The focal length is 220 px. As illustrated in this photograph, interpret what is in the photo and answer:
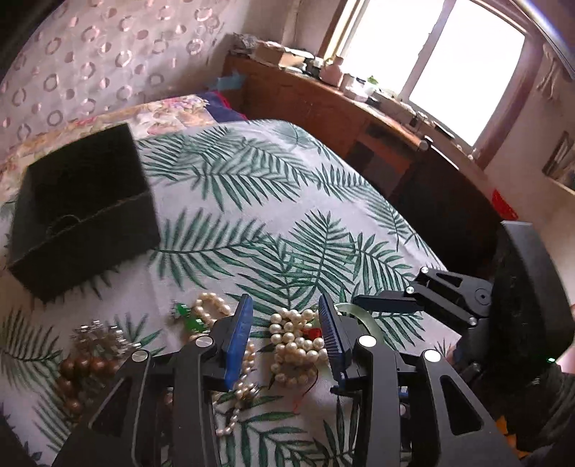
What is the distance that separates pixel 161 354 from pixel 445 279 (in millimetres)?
230

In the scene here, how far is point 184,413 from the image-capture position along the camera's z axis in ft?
0.142

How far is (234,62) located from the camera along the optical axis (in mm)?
1425

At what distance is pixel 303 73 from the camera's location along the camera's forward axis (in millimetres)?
1293

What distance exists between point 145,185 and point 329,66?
65.16 inches

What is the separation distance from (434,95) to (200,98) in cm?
154.9

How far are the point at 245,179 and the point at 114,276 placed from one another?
168mm

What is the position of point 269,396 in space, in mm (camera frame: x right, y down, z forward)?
(-11, 100, 120)

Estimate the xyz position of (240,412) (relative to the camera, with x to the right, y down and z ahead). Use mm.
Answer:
(-30, 107, 108)

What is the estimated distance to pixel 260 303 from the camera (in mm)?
160

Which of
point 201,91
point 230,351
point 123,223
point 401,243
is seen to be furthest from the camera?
point 201,91

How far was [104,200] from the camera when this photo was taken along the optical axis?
5.98 inches

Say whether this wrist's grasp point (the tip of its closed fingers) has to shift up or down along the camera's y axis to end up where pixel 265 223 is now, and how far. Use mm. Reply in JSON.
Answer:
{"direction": "up", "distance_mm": 55}

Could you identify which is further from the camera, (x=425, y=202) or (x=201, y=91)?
(x=201, y=91)

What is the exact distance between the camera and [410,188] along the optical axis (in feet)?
1.970

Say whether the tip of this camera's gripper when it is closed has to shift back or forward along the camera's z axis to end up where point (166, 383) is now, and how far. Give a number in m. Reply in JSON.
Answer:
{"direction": "back", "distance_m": 0.069}

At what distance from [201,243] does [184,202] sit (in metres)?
0.051

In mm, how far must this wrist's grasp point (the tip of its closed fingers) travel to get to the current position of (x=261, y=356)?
45

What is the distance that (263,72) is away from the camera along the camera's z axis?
4.285 ft

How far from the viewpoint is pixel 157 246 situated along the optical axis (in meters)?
0.158

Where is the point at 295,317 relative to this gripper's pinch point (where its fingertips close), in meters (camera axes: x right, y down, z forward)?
(0.007, 0.018, 0.021)

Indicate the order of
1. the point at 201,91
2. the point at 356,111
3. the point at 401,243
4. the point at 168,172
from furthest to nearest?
1. the point at 201,91
2. the point at 356,111
3. the point at 401,243
4. the point at 168,172

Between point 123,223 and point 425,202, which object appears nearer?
point 123,223

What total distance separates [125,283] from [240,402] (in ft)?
0.382

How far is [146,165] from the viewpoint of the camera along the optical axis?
0.205 metres

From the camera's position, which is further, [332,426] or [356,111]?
[356,111]

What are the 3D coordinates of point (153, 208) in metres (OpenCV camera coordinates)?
(-0.089, -0.024, 0.127)
